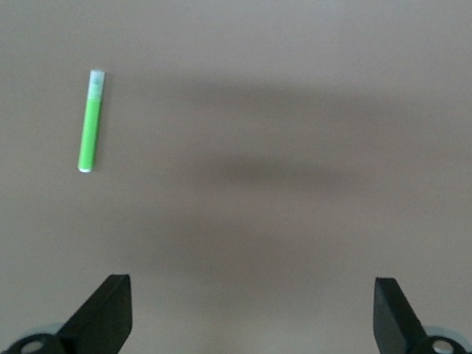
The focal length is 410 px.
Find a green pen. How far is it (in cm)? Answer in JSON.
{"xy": [97, 82], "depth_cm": 48.9}
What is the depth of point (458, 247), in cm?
54.5
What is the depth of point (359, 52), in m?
0.482
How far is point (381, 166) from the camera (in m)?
0.519
